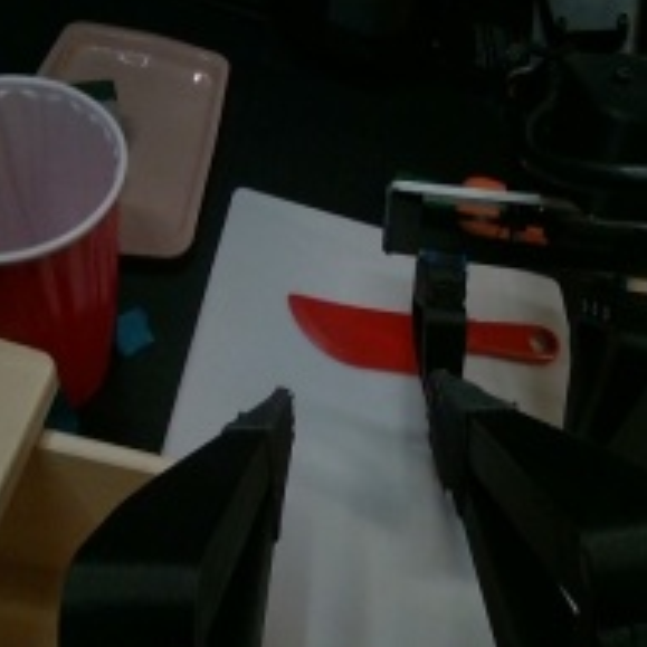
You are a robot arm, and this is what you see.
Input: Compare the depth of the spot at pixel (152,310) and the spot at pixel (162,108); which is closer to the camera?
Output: The spot at pixel (152,310).
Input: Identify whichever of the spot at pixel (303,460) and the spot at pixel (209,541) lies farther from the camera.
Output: The spot at pixel (303,460).
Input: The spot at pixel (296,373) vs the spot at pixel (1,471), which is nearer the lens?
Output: The spot at pixel (1,471).
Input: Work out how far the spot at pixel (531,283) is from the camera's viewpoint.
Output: 35.4 centimetres.
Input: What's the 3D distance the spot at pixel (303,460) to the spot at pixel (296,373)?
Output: 4.0 centimetres.
